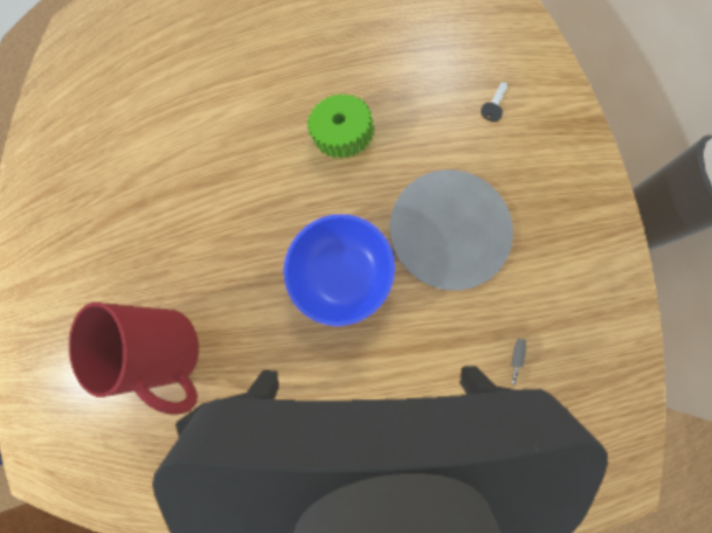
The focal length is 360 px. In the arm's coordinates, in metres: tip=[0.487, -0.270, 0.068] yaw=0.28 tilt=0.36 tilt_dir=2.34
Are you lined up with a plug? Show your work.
Plug: pixel (517, 357)
Going straight down, the gripper lands at: (388, 355)
Gap right in the image ≈ 0.097 m
Gap up in the image ≈ -0.003 m
Image right, in the arm's axes = (cos(yaw), sin(yaw)) = (cos(0.28), sin(0.28)) = (0.961, 0.276)
Image up, in the arm's axes = (-sin(yaw), cos(yaw)) = (-0.276, 0.961)
Move = gap right · image right + gap up · image up = 0.097 · (0.961, 0.276) + (-0.003) · (-0.276, 0.961) = (0.094, 0.024) m
New position = tip + move = (0.487, -0.270) + (0.094, 0.024) = (0.581, -0.246) m
Length of the move = √(0.094² + 0.024²) = 0.097 m
Lined up (within 0.02 m)? 0.097 ≥ 0.02, so no
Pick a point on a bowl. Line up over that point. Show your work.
Bowl: pixel (339, 269)
Going straight down, the gripper lands at: (388, 355)
Gap right in the image ≈ -0.037 m
Gap up in the image ≈ 0.067 m
Image right, in the arm's axes = (cos(yaw), sin(yaw)) = (cos(0.28), sin(0.28)) = (0.961, 0.276)
Image up, in the arm's axes = (-sin(yaw), cos(yaw)) = (-0.276, 0.961)
Move = gap right · image right + gap up · image up = -0.037 · (0.961, 0.276) + 0.067 · (-0.276, 0.961) = (-0.054, 0.054) m
New position = tip + move = (0.487, -0.270) + (-0.054, 0.054) = (0.433, -0.216) m
Length of the move = √((-0.054)² + 0.054²) = 0.076 m
Already lined up (within 0.02 m)? 0.076 ≥ 0.02, so no
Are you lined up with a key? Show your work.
Key: pixel (494, 106)
Going straight down, the gripper lands at: (388, 355)
Gap right in the image ≈ 0.103 m
Gap up in the image ≈ 0.210 m
Image right, in the arm's axes = (cos(yaw), sin(yaw)) = (cos(0.28), sin(0.28)) = (0.961, 0.276)
Image up, in the arm's axes = (-sin(yaw), cos(yaw)) = (-0.276, 0.961)
Move = gap right · image right + gap up · image up = 0.103 · (0.961, 0.276) + 0.210 · (-0.276, 0.961) = (0.041, 0.230) m
New position = tip + move = (0.487, -0.270) + (0.041, 0.230) = (0.528, -0.040) m
Length of the move = √(0.041² + 0.230²) = 0.234 m
Lined up (within 0.02 m)? 0.234 ≥ 0.02, so no
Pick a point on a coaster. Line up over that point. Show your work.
Coaster: pixel (451, 230)
Going straight down, the gripper lands at: (388, 355)
Gap right in the image ≈ 0.051 m
Gap up in the image ≈ 0.095 m
Image right, in the arm's axes = (cos(yaw), sin(yaw)) = (cos(0.28), sin(0.28)) = (0.961, 0.276)
Image up, in the arm's axes = (-sin(yaw), cos(yaw)) = (-0.276, 0.961)
Move = gap right · image right + gap up · image up = 0.051 · (0.961, 0.276) + 0.095 · (-0.276, 0.961) = (0.023, 0.105) m
New position = tip + move = (0.487, -0.270) + (0.023, 0.105) = (0.510, -0.165) m
Length of the move = √(0.023² + 0.105²) = 0.107 m
Already lined up (within 0.02 m)? 0.107 ≥ 0.02, so no
